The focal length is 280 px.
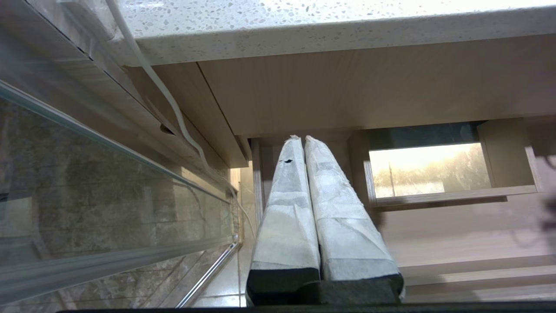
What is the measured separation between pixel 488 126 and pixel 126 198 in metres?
0.93

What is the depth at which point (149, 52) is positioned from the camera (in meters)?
0.26

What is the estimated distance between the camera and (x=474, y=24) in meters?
0.26

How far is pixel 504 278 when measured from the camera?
24.71 inches

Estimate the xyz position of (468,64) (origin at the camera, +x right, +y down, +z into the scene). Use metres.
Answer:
(0.250, -0.129, 0.365)

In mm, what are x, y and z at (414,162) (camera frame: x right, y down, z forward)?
(412, -2, 839)

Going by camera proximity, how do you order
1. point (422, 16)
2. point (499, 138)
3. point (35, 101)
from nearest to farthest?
point (35, 101)
point (422, 16)
point (499, 138)

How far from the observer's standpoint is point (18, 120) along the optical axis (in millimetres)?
204

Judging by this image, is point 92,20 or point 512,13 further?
point 512,13

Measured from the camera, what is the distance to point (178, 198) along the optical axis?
1.612 feet

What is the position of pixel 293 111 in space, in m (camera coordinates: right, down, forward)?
(0.028, -0.088, 0.477)

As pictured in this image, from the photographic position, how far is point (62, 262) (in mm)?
231

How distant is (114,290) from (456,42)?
1.13 metres

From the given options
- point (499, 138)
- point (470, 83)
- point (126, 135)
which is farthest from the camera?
point (499, 138)

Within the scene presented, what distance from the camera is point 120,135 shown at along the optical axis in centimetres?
32.8

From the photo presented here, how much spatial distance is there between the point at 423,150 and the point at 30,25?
2.951 feet

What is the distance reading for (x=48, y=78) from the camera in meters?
0.22

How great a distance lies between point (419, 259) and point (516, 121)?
1.413ft

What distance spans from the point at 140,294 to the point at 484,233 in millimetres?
1071

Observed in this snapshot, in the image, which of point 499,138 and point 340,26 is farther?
point 499,138

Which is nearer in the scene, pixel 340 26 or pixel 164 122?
pixel 340 26

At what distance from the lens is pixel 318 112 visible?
1.607 ft

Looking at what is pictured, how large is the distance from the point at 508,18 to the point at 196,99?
0.36 metres
